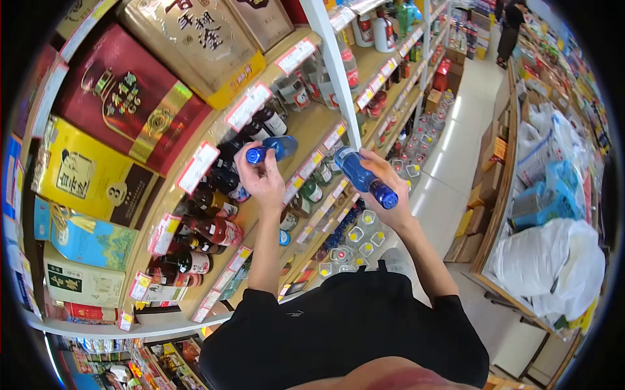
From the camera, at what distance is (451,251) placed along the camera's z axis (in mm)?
1308

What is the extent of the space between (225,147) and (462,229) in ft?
5.533

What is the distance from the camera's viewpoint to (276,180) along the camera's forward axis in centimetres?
38.8

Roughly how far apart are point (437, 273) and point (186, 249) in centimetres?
64.5

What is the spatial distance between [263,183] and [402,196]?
0.873 feet

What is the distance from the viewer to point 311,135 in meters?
0.587

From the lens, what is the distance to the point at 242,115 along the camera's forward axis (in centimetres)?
30.5

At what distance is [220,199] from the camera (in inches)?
20.28

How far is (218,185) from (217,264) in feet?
0.796

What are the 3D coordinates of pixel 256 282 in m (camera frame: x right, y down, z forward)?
(-0.129, 0.198, 0.444)

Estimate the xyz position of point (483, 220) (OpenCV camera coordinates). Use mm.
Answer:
(1195, 141, 1000)

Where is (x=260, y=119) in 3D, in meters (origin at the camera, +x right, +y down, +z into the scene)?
(-0.147, -0.234, 0.539)

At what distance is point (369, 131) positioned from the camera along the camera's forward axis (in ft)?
2.843

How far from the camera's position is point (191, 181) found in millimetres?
296

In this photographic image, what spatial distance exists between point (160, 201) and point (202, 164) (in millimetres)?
103

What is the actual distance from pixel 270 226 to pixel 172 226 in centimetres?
21.1

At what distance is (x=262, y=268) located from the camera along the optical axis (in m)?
0.445

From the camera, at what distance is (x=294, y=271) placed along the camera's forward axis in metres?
1.099
